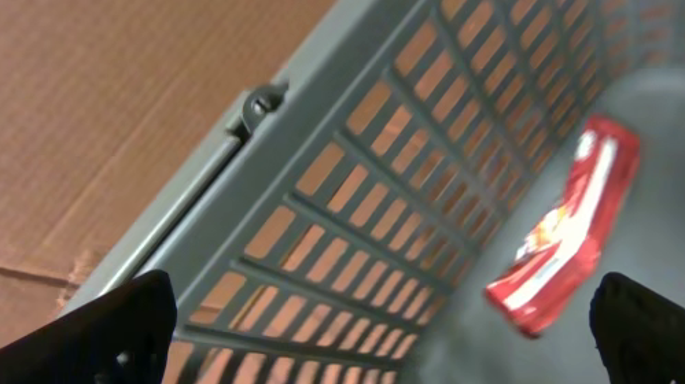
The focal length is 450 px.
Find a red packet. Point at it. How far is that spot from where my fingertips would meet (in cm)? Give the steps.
Where the fingertips would meet: pixel (375, 298), depth ≈ 9.5 cm
Red packet: pixel (530, 292), depth ≈ 31.1 cm
Forward = object depth - fingertip depth = 31.1 - 9.5 = 21.6 cm
Right of the fingertips ≈ 10.6 cm
Down from the fingertips ≈ 7.3 cm
Straight-line distance = √(forward² + right² + down²) = √(21.6² + 10.6² + 7.3²) = 25.1 cm
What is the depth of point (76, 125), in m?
0.295
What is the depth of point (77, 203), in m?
0.315
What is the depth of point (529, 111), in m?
0.303
